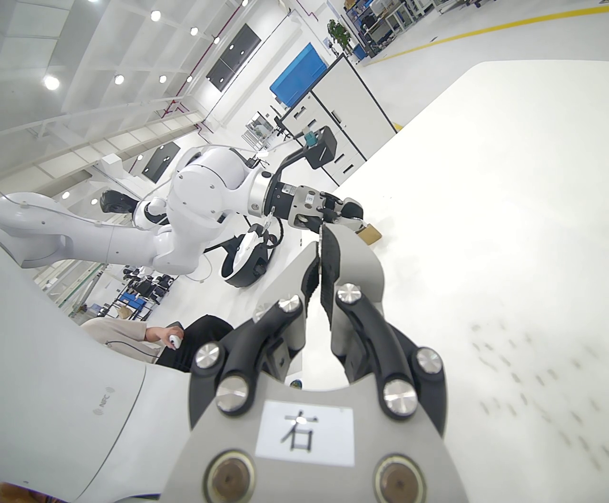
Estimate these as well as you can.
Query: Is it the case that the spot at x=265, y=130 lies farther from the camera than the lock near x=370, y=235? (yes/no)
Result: yes
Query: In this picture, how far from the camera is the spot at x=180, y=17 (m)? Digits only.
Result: 3.778
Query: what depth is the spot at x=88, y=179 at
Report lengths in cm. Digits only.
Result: 385.6
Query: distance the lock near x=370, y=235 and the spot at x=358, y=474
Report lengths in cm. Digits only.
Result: 35.6
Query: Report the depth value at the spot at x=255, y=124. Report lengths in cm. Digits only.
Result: 516.0
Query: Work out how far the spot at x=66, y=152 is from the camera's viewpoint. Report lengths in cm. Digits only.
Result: 359.9
